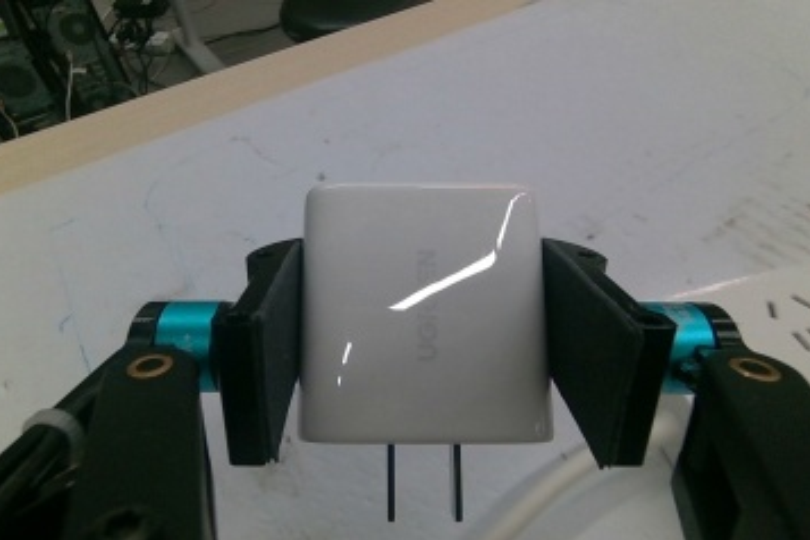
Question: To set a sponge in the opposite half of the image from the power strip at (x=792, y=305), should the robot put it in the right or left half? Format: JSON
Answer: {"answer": "left"}

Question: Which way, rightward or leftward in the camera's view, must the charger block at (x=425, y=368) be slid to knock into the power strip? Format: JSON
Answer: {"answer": "rightward"}

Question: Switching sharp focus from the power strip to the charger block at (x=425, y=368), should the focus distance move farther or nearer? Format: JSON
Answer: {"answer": "nearer"}

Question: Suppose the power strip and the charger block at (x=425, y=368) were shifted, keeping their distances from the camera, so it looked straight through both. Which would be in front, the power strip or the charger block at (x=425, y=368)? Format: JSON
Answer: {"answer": "the charger block"}

